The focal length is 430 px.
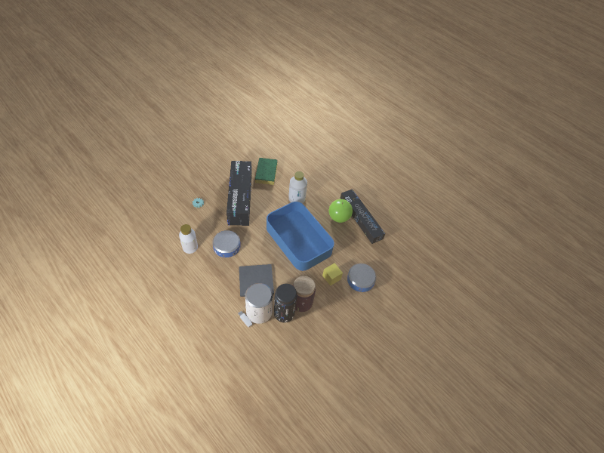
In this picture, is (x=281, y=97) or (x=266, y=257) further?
(x=281, y=97)

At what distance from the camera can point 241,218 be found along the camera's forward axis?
139.1cm

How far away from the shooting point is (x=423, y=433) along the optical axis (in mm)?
1089

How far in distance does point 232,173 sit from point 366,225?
1.571 ft

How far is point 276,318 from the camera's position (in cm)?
122.6

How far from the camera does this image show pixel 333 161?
1624 millimetres

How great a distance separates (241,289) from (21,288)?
624 mm

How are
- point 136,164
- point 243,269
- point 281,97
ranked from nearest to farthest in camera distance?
point 243,269, point 136,164, point 281,97

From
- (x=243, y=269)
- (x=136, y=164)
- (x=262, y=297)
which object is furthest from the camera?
(x=136, y=164)

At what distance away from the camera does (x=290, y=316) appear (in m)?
1.207

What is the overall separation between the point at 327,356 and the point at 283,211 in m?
0.493

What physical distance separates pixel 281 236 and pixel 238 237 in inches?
5.66

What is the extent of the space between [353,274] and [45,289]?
2.924 feet

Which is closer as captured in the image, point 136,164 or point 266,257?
point 266,257

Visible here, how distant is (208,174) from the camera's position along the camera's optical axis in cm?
154.2

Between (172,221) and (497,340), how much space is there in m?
1.054

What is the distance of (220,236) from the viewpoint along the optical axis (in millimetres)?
1350

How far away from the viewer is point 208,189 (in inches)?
59.19

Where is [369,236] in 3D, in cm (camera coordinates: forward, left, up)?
(141.3, -22.0, -3.3)

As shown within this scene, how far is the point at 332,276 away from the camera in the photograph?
1.288 m

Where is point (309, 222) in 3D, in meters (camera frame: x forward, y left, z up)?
(1.439, -0.026, 0.014)

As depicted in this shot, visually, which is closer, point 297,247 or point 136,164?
point 297,247

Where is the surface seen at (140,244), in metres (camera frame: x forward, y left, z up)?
(1.354, 0.504, -0.055)
